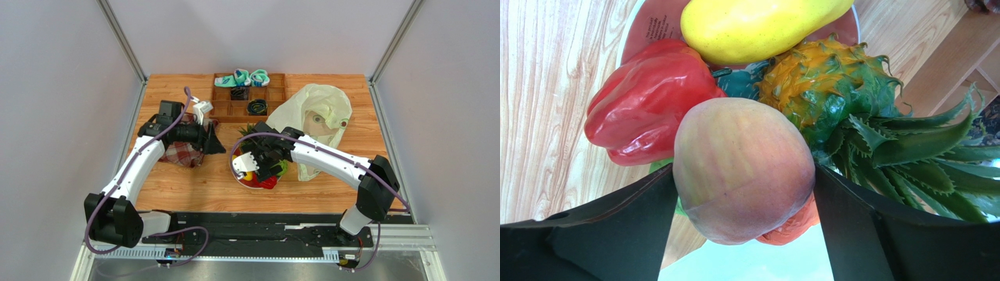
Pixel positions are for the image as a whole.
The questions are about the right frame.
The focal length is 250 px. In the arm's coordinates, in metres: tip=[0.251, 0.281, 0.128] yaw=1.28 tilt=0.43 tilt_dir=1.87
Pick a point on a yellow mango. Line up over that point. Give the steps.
Yellow mango: pixel (758, 23)
Where the gripper would land: (745, 168)
Gap right in the picture ≈ 0.025 m
Gap up in the picture ≈ 0.069 m
Picture right, in the arm's axes = (cos(yaw), sin(yaw)) = (cos(1.28), sin(1.28)) = (0.287, 0.958)
Picture up, in the arm's axes = (-sin(yaw), cos(yaw)) = (-0.958, 0.287)
Move = gap right * picture right + gap up * picture up = 0.025 * (0.287, 0.958) + 0.069 * (-0.958, 0.287) = (-0.059, 0.044) m
New position = tip + move = (0.251, 0.281) + (-0.059, 0.044) = (0.192, 0.325) m
Distance to move = sqrt((-0.059)^2 + 0.044^2) = 0.074 m
Already lined up (within 0.02 m)? 0.074 >= 0.02, so no
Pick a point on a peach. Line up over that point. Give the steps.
Peach: pixel (741, 140)
Where the gripper would land: (745, 168)
Gap right in the picture ≈ -0.007 m
Gap up in the picture ≈ 0.034 m
Picture right, in the arm's axes = (cos(yaw), sin(yaw)) = (cos(1.28), sin(1.28)) = (0.287, 0.958)
Picture up, in the arm's axes = (-sin(yaw), cos(yaw)) = (-0.958, 0.287)
Move = gap right * picture right + gap up * picture up = -0.007 * (0.287, 0.958) + 0.034 * (-0.958, 0.287) = (-0.035, 0.003) m
New position = tip + move = (0.251, 0.281) + (-0.035, 0.003) = (0.216, 0.284) m
Distance to move = sqrt((-0.035)^2 + 0.003^2) = 0.035 m
Already lined up (within 0.02 m)? 0.035 >= 0.02, so no
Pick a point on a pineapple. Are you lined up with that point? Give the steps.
Pineapple: pixel (816, 87)
Where the gripper would land: (745, 168)
Gap right in the picture ≈ 0.051 m
Gap up in the picture ≈ 0.037 m
Picture right, in the arm's axes = (cos(yaw), sin(yaw)) = (cos(1.28), sin(1.28)) = (0.287, 0.958)
Picture up, in the arm's axes = (-sin(yaw), cos(yaw)) = (-0.958, 0.287)
Move = gap right * picture right + gap up * picture up = 0.051 * (0.287, 0.958) + 0.037 * (-0.958, 0.287) = (-0.021, 0.059) m
New position = tip + move = (0.251, 0.281) + (-0.021, 0.059) = (0.230, 0.340) m
Distance to move = sqrt((-0.021)^2 + 0.059^2) = 0.063 m
Lined up (within 0.02 m)? 0.063 >= 0.02, so no
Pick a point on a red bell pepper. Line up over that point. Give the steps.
Red bell pepper: pixel (647, 99)
Where the gripper would land: (745, 168)
Gap right in the picture ≈ -0.044 m
Gap up in the picture ≈ 0.037 m
Picture right, in the arm's axes = (cos(yaw), sin(yaw)) = (cos(1.28), sin(1.28)) = (0.287, 0.958)
Picture up, in the arm's axes = (-sin(yaw), cos(yaw)) = (-0.958, 0.287)
Move = gap right * picture right + gap up * picture up = -0.044 * (0.287, 0.958) + 0.037 * (-0.958, 0.287) = (-0.048, -0.032) m
New position = tip + move = (0.251, 0.281) + (-0.048, -0.032) = (0.203, 0.249) m
Distance to move = sqrt((-0.048)^2 + (-0.032)^2) = 0.058 m
Already lined up (within 0.02 m)? 0.058 >= 0.02, so no
